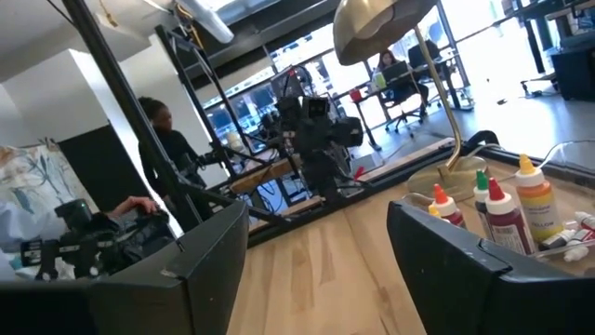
Someone sharing the camera's viewpoint is told to glance toward the white cap at (503,206). With 12 o'clock straight ahead, should they glance nearer 3 o'clock or 9 o'clock?
A: 3 o'clock B: 9 o'clock
=> A
Is a right pan the correct fix for the bottle at (534,187) being off-centre?
A: yes B: no
=> A
